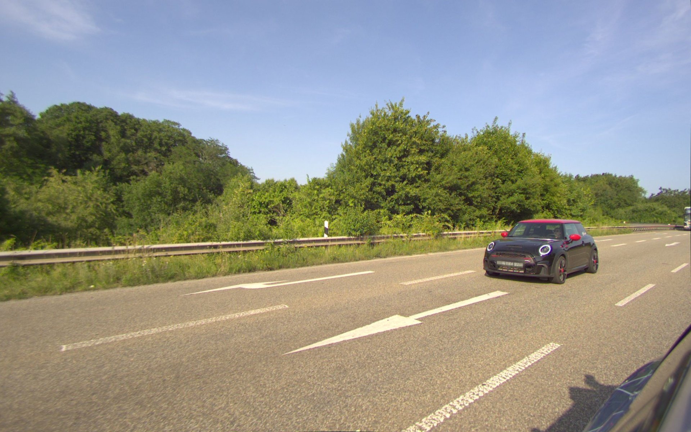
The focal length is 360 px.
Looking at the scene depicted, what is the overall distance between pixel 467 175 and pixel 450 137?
3.02 meters

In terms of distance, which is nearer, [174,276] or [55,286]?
[55,286]

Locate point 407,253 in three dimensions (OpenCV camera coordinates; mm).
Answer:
(2550, 1544, 13771)

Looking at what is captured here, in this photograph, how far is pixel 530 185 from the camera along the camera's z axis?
24197mm

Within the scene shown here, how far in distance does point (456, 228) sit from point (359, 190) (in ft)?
18.1

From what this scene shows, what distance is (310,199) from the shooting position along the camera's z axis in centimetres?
1741

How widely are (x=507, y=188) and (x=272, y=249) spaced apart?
65.1 ft

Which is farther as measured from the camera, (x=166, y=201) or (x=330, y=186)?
(x=166, y=201)

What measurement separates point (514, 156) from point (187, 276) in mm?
26268

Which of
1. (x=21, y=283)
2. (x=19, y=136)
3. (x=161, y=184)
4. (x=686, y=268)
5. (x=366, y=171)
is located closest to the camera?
(x=21, y=283)

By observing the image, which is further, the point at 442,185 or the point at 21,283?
the point at 442,185

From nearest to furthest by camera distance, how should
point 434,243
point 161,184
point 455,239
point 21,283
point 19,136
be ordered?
point 21,283 → point 434,243 → point 455,239 → point 161,184 → point 19,136

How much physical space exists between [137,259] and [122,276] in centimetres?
135

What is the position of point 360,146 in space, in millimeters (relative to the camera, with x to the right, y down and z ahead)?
(1134, -3593, 20431)

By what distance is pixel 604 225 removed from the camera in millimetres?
35706

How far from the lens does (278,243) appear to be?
37.3 feet

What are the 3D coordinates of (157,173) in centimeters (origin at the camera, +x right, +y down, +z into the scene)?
(-2073, -416, 4038)

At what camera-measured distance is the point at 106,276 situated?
7.69 m

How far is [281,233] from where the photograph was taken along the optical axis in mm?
11244

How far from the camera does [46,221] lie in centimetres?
3542

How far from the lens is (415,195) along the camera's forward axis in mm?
20255

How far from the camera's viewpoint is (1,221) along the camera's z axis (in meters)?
29.3

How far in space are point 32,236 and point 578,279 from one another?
4223 centimetres
